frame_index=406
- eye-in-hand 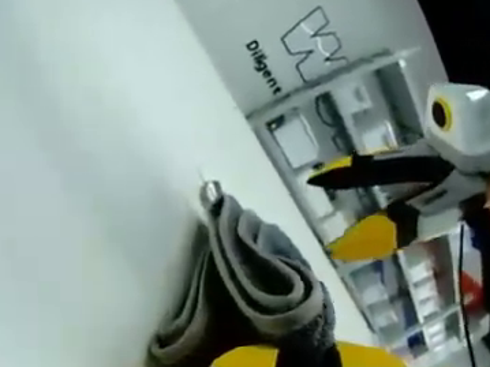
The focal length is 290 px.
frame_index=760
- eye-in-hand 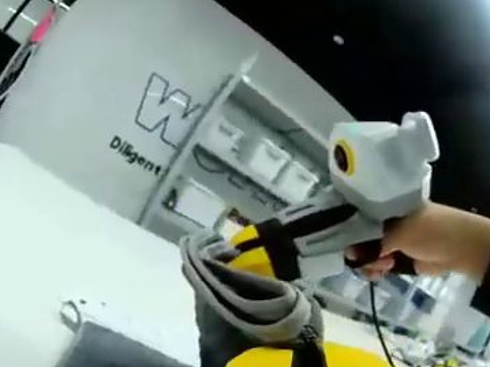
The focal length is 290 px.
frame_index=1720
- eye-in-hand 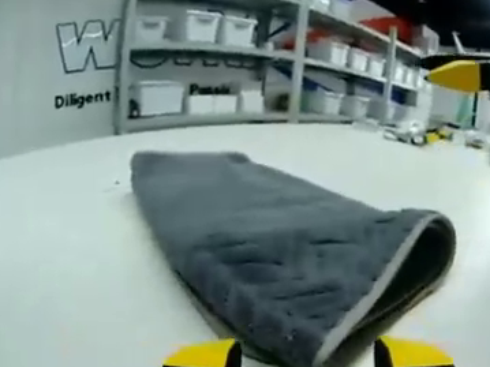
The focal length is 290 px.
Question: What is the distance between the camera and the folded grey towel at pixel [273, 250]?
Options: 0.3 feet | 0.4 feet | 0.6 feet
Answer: 0.6 feet

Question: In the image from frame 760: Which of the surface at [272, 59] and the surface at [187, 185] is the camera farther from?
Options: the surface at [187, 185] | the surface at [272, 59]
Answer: the surface at [272, 59]

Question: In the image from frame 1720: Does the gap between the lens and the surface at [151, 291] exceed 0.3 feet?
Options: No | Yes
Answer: Yes

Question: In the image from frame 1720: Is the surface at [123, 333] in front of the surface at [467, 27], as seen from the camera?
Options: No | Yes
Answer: Yes

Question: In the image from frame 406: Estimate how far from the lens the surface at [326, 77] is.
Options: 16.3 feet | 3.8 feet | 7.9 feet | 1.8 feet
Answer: 7.9 feet

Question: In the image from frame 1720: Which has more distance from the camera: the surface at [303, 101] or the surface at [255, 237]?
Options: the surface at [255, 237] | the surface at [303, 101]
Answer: the surface at [303, 101]

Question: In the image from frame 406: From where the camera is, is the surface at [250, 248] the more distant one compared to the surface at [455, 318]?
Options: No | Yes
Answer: No

